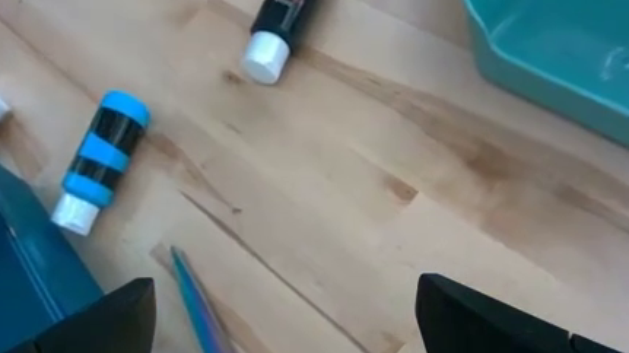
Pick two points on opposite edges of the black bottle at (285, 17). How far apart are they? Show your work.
Physical span ≈ 2.9 cm
Edges: (263, 6), (303, 26)
Span in the image = √((303 − 263)² + (26 − 6)²) = 45 px
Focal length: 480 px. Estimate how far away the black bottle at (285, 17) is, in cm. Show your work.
Distance from the camera = focal length × physical span ÷ span in the image = 480 × 2.9 ÷ 45 = 30.9 cm
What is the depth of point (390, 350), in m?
0.241
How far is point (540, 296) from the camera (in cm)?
22.6
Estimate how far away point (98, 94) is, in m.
0.376
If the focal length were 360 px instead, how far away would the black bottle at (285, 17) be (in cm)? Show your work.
Distance from the camera = focal length × physical span ÷ span in the image = 360 × 2.9 ÷ 45 = 23.2 cm
